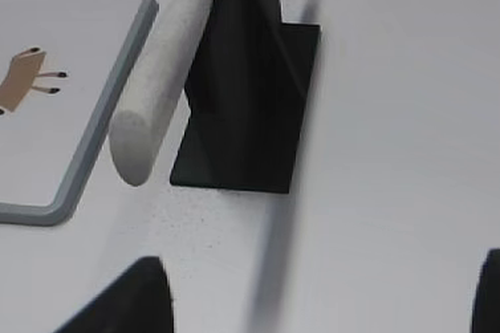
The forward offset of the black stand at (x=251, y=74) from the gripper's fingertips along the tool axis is 0.293 m.
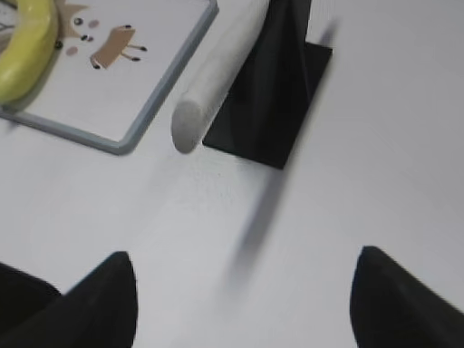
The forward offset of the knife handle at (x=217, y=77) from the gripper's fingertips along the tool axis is 0.153 m.
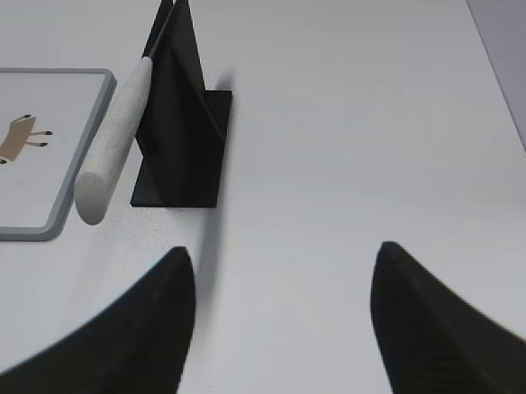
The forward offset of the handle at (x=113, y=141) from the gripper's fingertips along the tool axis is 0.150 m.
